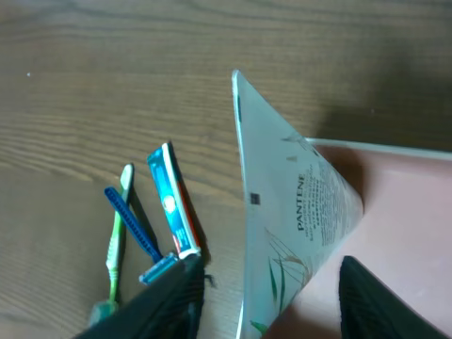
Question: How far is the Pantene tube seen at [301, 201] in front of your fingers, counting only the gripper's forward direction? Tell me briefly.
Answer: Roughly 26 millimetres ahead of the tips.

Question: Determine whether the gripper is lined up with the Pantene tube seen at [301, 201] to a tolerance of 7.9 millimetres.
Answer: No.

